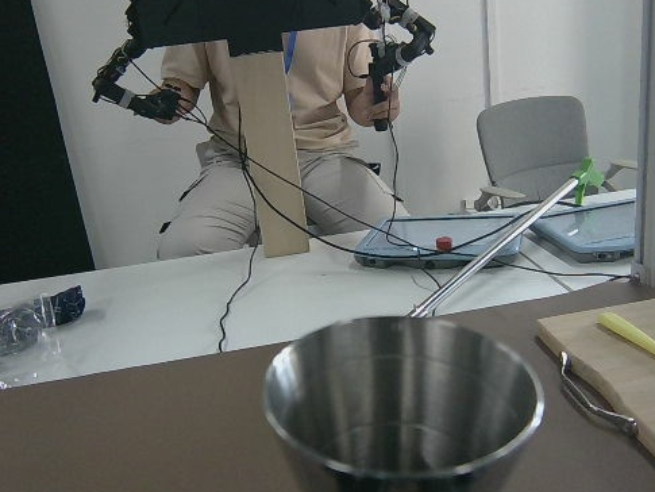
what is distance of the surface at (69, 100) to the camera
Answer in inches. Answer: 92.5
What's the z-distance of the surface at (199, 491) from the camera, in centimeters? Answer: 46.2
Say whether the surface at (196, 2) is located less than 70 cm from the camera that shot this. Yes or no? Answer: no
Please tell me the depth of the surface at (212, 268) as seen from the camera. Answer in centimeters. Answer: 126.3
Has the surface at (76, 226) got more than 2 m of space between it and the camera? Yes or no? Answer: yes
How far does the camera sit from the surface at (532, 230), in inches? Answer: 47.5
